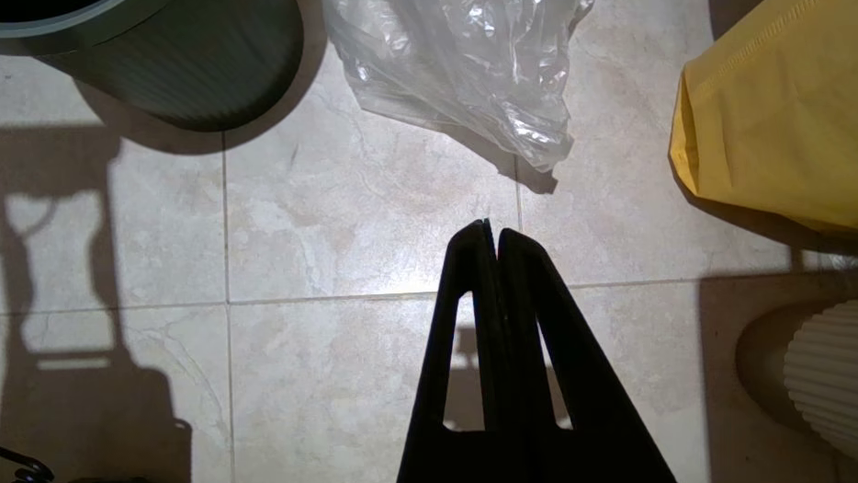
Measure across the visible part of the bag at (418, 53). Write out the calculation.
Physical size ≈ 21.6 cm
Opposite edges: (339, 53), (566, 53)
Size in the image = 566 - 339 = 227 px
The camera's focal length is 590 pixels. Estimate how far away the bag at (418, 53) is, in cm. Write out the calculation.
Depth = focal length · physical size / size in the image = 590 · 21.6 / 227 = 56.1 cm
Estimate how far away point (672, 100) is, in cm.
60.2
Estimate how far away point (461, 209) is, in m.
0.607
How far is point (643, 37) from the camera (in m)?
0.605
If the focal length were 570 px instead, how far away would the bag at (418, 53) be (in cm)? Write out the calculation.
Depth = focal length · physical size / size in the image = 570 · 21.6 / 227 = 54.2 cm
